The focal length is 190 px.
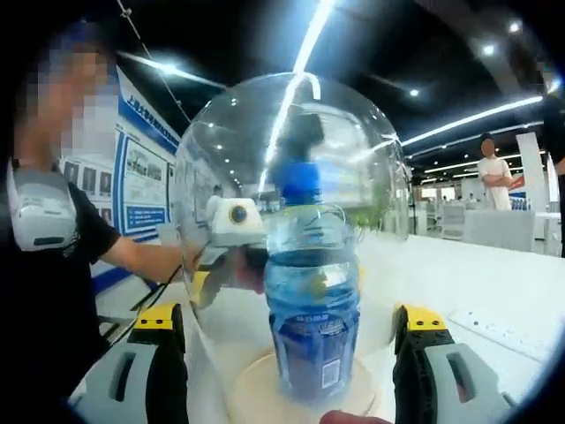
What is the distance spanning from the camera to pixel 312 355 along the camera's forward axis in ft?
0.329

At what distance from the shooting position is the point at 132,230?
1.547 meters

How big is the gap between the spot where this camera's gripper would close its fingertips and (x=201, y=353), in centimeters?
20.6

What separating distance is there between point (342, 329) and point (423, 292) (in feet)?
1.164

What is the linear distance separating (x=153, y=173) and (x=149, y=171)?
0.119 metres

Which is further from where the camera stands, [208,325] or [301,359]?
[208,325]

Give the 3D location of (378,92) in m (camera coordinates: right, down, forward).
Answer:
(1.426, -2.006, 2.254)

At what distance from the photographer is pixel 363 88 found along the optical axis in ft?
7.422

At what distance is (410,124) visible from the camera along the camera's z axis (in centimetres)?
286.0

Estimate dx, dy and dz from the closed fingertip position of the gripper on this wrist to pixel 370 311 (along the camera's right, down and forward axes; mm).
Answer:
(141, 122, 169)

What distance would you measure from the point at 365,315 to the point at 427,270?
309mm

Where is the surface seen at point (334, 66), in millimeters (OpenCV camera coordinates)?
(617, -2079, 1904)

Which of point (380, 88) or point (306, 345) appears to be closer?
point (306, 345)

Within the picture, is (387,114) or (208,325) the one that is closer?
(208,325)

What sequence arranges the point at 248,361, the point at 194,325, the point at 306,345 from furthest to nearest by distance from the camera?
the point at 194,325, the point at 248,361, the point at 306,345

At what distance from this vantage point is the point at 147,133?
1827 mm

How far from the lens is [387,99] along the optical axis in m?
2.359

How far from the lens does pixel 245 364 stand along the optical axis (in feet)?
0.557

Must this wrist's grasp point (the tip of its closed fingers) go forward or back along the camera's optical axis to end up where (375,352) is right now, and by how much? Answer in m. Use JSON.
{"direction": "forward", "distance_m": 0.055}

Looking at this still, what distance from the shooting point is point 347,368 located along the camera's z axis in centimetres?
11.0

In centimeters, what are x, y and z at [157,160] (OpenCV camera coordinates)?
(-198.7, -85.8, 220.9)

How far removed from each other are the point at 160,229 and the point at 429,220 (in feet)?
16.718

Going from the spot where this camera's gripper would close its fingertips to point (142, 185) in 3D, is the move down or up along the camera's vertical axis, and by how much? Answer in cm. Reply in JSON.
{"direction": "up", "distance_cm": 45.0}

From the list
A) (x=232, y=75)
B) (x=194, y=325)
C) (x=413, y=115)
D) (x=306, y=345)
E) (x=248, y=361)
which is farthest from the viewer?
(x=413, y=115)

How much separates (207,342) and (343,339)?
0.232 m

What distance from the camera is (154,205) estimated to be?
2133 mm

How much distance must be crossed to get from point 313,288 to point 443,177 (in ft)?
19.598
